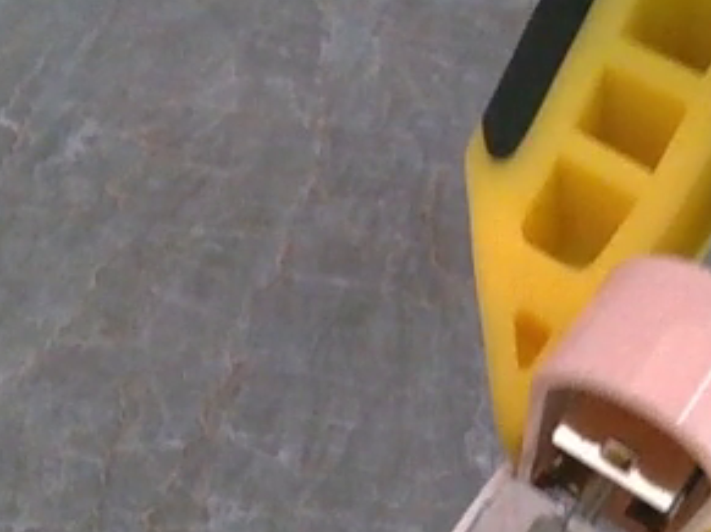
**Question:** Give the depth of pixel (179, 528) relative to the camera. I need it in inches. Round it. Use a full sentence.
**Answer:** In camera coordinates, pixel (179, 528) has a depth of 10 in.

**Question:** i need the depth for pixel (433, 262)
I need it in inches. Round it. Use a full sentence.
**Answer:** The distance from the camera to pixel (433, 262) is 14 in.

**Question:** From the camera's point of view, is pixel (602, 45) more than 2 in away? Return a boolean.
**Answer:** True

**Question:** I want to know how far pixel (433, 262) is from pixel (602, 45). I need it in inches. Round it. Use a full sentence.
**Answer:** A string stretched from pixel (433, 262) to pixel (602, 45) would measure 10 in.

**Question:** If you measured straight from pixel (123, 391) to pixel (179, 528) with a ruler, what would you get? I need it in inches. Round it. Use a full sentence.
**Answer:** The actual distance between pixel (123, 391) and pixel (179, 528) is close to 2 in.

